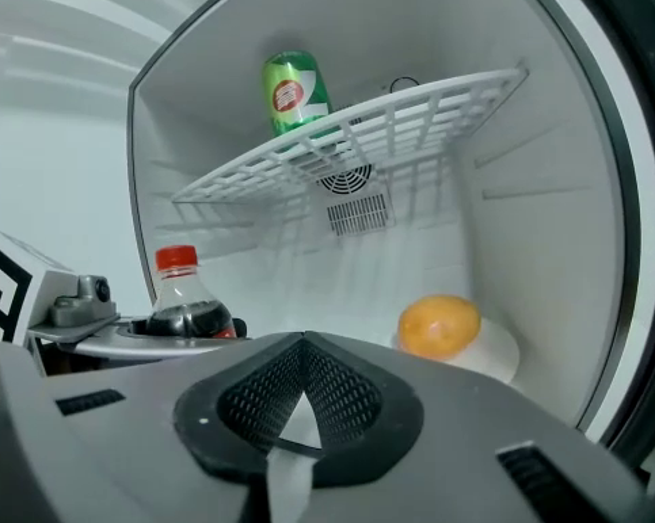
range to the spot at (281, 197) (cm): 33
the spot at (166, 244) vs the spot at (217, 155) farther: spot at (217, 155)
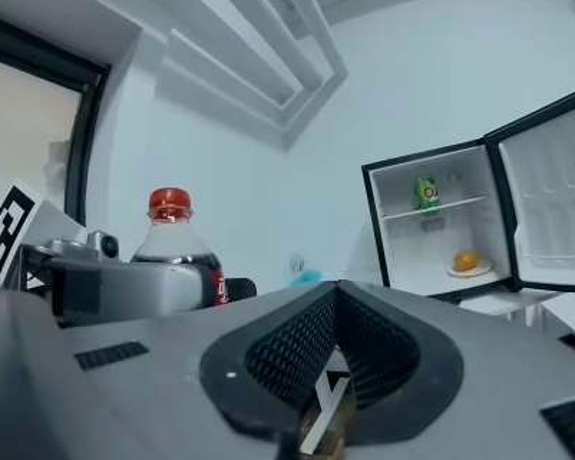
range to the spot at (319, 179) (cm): 119
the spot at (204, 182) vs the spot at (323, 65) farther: spot at (323, 65)
